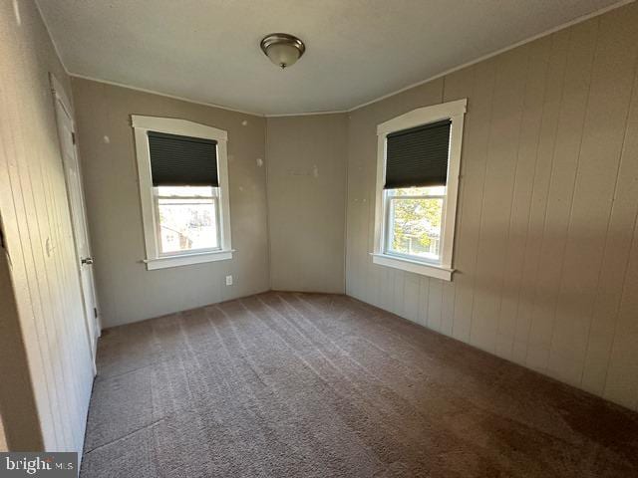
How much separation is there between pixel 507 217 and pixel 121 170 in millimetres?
3637

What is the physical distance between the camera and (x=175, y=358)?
2.35 metres

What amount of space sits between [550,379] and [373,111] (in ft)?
10.0

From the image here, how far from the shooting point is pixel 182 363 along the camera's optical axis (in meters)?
2.27

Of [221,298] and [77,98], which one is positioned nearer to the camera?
[77,98]

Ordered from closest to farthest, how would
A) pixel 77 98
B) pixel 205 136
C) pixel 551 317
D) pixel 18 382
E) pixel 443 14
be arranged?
pixel 18 382 → pixel 443 14 → pixel 551 317 → pixel 77 98 → pixel 205 136

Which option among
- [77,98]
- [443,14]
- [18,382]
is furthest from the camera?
[77,98]

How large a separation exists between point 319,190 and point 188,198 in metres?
1.64

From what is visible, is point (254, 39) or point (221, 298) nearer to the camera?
point (254, 39)

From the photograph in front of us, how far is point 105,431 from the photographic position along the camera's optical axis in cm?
160

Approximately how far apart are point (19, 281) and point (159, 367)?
5.25 feet

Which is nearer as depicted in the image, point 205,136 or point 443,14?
point 443,14

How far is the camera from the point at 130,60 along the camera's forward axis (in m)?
2.24

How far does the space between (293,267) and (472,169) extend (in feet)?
8.31

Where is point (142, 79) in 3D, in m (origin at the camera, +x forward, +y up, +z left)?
(2.57, 1.52, 1.68)

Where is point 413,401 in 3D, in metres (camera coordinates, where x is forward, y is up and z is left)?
(1.85, -1.11, -0.64)

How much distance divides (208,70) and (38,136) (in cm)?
150

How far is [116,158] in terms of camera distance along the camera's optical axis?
8.97 feet

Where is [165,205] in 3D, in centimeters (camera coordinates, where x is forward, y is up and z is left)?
(308, 38, 174)

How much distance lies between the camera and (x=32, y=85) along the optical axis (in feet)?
4.42

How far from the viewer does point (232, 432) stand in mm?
1607

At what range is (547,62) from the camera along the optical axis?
1925 millimetres

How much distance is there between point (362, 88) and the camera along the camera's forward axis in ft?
9.29
